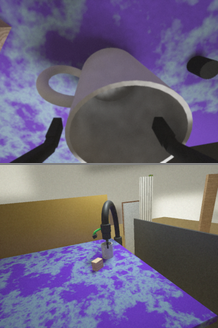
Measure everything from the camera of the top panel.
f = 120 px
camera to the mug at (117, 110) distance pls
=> 7.0 in.
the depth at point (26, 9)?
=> 5.4 in.
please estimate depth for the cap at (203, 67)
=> 6.6 in.
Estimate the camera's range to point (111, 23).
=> 6.1 in.
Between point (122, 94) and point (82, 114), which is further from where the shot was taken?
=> Point (122, 94).
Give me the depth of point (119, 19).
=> 6.1 in.
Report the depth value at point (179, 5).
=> 6.2 in.
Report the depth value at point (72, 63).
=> 6.7 in.
